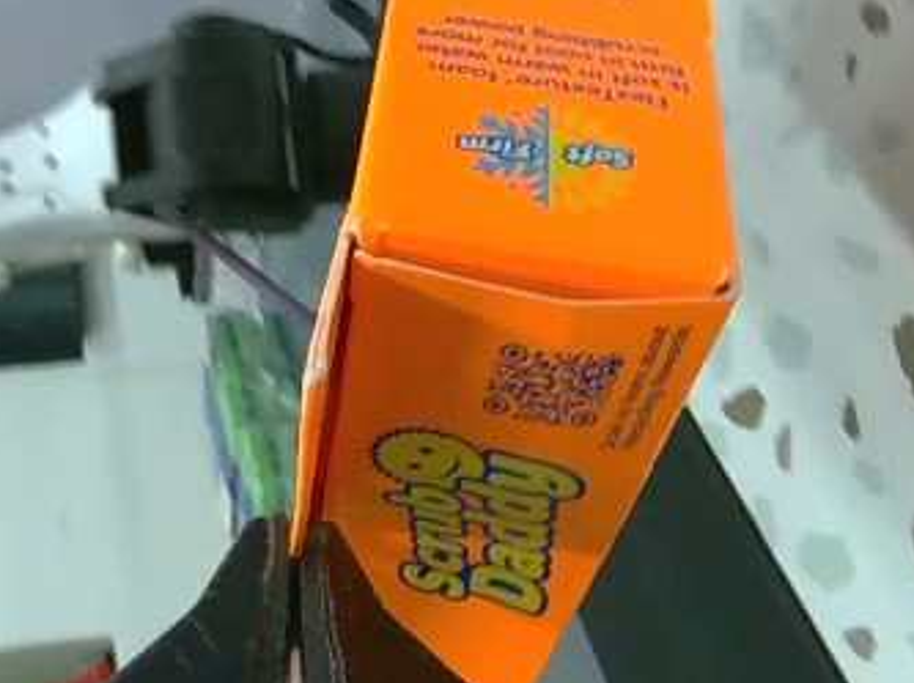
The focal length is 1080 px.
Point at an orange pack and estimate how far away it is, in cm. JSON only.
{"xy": [533, 286], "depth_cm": 10.5}
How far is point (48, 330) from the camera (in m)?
3.205
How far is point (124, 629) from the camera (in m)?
2.684
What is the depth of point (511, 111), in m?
0.115
